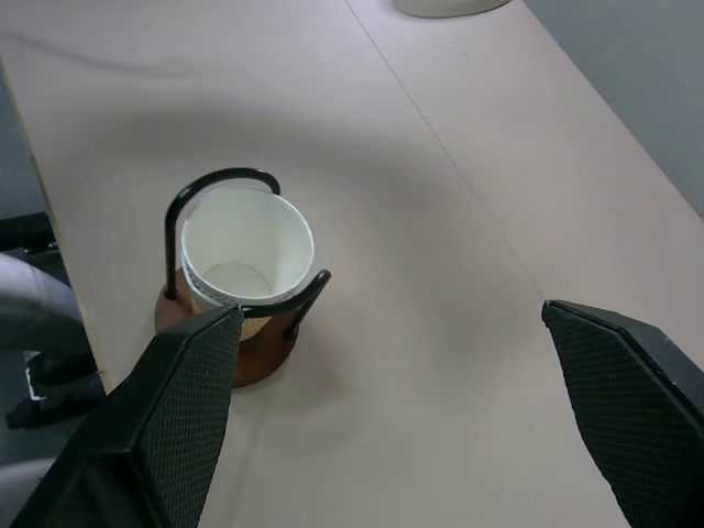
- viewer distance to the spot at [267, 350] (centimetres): 33.3
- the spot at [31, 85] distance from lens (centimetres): 36.7
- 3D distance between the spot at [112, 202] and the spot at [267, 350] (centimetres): 17.3
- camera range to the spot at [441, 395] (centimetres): 37.4
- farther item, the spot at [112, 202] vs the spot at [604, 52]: spot at [604, 52]
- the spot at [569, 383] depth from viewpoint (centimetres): 9.4
